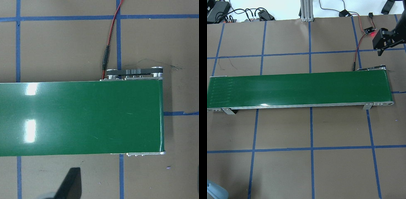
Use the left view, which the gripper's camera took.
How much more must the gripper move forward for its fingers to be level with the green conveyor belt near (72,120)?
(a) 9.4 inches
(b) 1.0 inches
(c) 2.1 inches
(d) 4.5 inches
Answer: (a)
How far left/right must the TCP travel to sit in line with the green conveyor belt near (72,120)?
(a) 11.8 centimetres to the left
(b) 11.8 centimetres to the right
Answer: (a)
